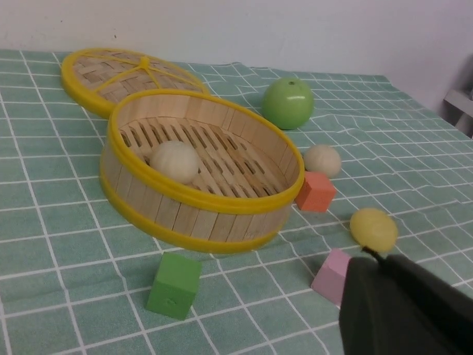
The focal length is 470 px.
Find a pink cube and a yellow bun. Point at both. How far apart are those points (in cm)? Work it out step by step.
Pink cube: pixel (330, 278), depth: about 43.4 cm
Yellow bun: pixel (373, 230), depth: about 51.2 cm
Difference across the image: about 7.8 cm
Depth difference = 51.2 - 43.4 = 7.8 cm
Straight-line distance = sqrt(difference across the image^2 + depth difference^2) = sqrt(7.8^2 + 7.8^2) = 11.0 cm
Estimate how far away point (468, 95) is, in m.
1.323
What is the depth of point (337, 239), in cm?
52.4
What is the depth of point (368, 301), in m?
0.094
